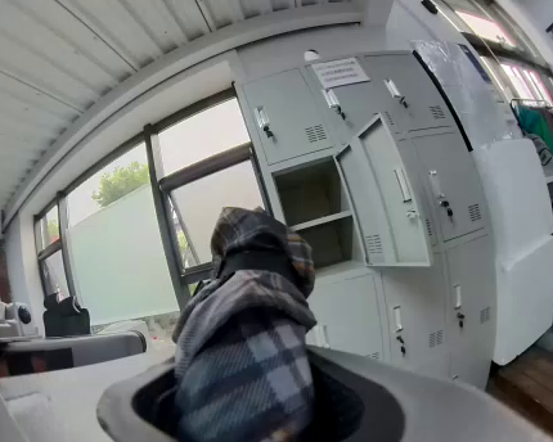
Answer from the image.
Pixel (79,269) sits 5.5 ft from the camera.
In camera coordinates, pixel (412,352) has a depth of 2.0 ft.
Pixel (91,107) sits 4.4 ft from the camera.
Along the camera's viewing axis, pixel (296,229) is 2.5 ft out.
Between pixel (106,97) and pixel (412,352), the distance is 9.5 ft.
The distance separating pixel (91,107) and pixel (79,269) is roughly 6.4 ft.
